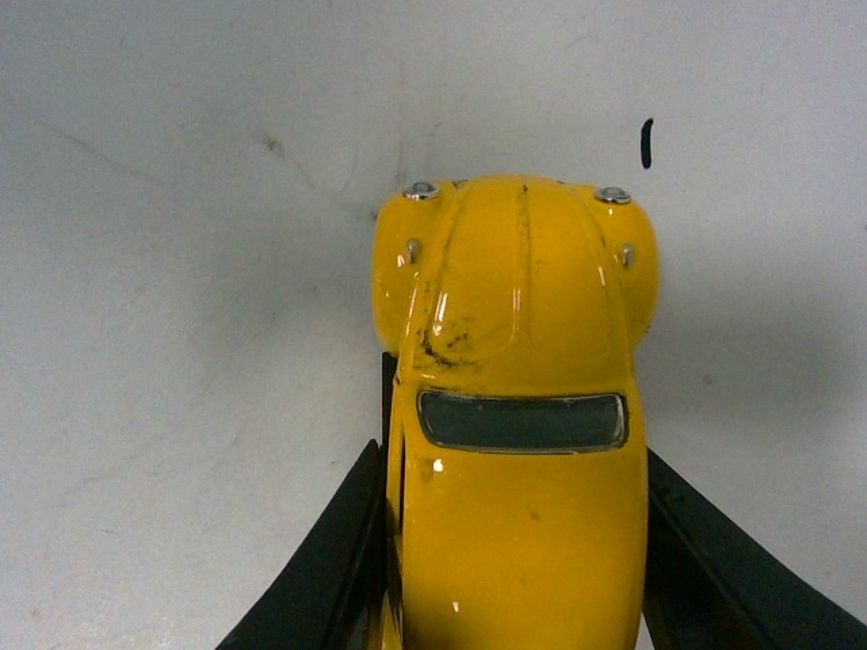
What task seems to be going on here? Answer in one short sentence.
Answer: The gripper is holding a toy car above a pale surface, either picking it up or putting it down.
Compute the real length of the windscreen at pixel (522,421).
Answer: ~1.2 inches.
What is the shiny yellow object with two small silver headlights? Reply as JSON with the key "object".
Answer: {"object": "toy car"}
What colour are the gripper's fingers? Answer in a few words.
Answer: Black
